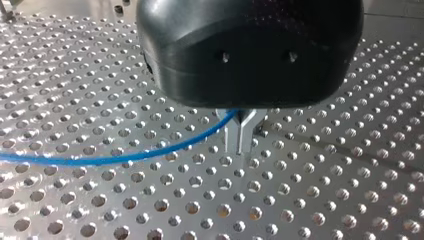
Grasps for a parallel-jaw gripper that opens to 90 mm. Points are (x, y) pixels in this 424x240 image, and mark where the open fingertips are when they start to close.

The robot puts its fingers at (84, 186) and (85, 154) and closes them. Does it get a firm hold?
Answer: Yes

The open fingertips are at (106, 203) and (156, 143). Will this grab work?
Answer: Yes

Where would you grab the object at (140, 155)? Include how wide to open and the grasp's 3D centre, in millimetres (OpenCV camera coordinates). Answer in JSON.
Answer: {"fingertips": [[106, 186], [122, 153]], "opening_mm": 27, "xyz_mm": [-67, 29, 205]}

